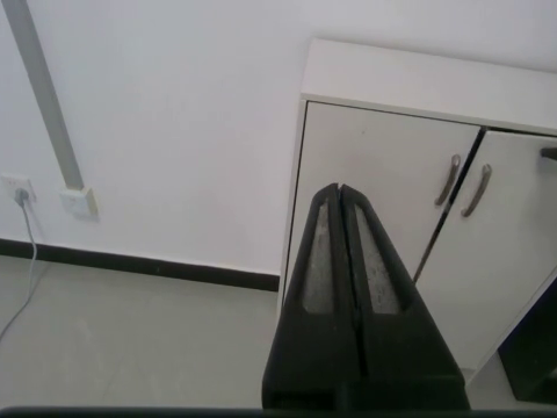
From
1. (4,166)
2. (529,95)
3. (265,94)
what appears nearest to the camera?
(529,95)

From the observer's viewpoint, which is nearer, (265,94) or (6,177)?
(265,94)

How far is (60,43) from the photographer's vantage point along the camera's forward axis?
747 millimetres

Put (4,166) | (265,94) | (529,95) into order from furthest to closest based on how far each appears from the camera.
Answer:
(4,166) → (265,94) → (529,95)

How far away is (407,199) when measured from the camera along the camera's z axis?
0.551 meters

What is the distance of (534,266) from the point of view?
0.608 m

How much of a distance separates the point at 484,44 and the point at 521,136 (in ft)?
0.891

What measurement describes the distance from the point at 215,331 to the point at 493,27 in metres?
0.920

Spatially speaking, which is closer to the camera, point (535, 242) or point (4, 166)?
point (535, 242)

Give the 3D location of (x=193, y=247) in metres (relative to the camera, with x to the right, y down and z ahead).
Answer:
(-0.231, 0.106, 1.050)

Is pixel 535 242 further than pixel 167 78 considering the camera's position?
No

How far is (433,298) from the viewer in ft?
2.259

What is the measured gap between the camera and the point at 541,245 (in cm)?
57.8

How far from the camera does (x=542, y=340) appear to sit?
31.61 inches

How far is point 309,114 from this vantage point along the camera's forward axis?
47.7 centimetres

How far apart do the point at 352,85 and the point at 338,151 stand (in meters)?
0.089

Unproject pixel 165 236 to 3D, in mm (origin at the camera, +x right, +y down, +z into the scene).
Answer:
(-301, 73, 1036)

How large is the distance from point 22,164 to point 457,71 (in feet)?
3.185

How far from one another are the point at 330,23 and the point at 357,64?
5.44 inches

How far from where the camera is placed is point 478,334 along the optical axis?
2.432ft

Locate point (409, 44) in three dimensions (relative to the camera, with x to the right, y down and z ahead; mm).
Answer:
(234, -295, 666)

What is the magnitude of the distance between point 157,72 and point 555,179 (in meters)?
0.710

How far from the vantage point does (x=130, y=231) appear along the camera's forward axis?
1.038 metres
